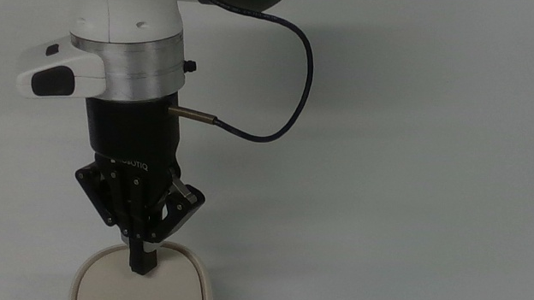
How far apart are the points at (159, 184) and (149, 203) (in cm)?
2.6
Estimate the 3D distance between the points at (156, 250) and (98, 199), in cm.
6.8
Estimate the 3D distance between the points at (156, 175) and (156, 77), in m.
0.091
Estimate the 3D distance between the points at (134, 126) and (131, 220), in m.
0.109
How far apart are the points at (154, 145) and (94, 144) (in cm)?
5.0
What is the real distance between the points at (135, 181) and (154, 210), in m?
0.041
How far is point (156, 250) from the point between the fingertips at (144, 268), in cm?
2.7
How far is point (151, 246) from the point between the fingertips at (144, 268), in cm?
3.4
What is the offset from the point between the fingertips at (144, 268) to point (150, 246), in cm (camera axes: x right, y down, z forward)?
1.1, -2.3, -2.4
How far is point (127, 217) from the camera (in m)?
0.674
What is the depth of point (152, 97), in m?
0.608
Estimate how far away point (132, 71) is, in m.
0.578
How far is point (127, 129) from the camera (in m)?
0.604
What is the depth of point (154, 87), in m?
0.590
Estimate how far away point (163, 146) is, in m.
0.625
